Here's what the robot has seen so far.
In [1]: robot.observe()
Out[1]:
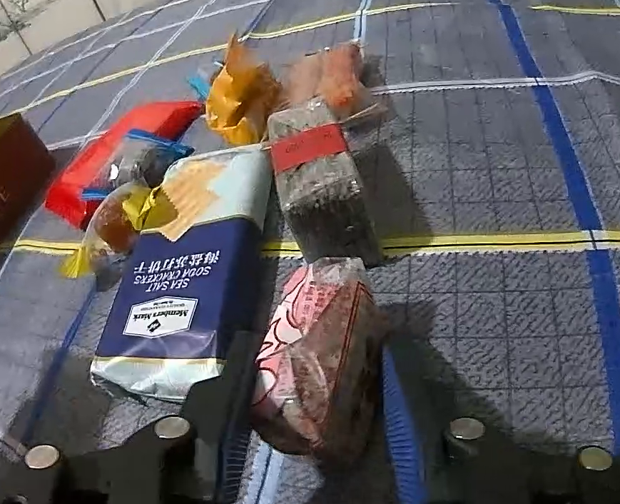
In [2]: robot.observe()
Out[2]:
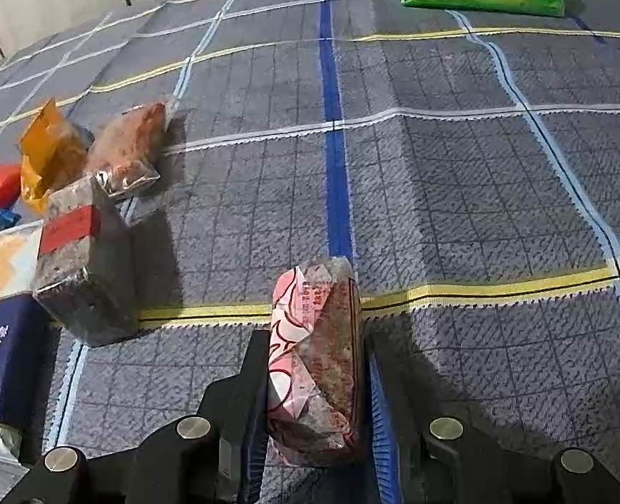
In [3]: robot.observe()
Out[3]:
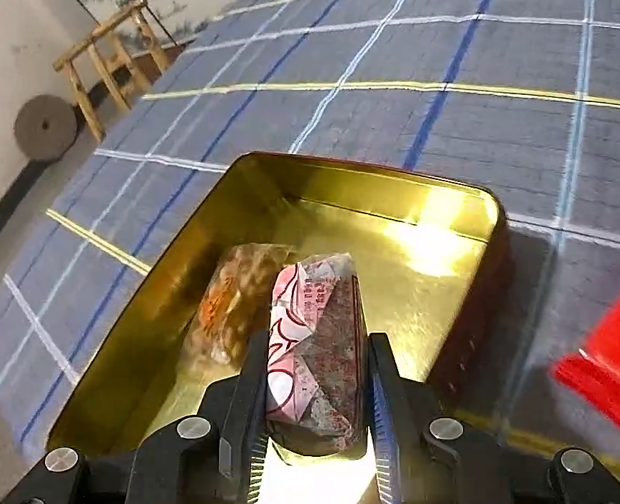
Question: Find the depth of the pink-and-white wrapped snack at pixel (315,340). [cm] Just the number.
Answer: 10.3

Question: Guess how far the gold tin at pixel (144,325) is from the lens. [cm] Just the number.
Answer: 25.6

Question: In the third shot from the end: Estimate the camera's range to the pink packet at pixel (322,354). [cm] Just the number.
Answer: 10.1

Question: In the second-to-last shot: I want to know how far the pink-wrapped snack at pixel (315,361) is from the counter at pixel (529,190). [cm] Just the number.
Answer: 12.3

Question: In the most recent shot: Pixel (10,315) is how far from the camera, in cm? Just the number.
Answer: 42.6

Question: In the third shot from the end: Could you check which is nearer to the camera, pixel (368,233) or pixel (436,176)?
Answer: pixel (368,233)

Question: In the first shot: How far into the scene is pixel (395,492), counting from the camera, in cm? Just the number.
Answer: 10.5

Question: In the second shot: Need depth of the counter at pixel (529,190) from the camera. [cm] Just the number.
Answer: 16.6

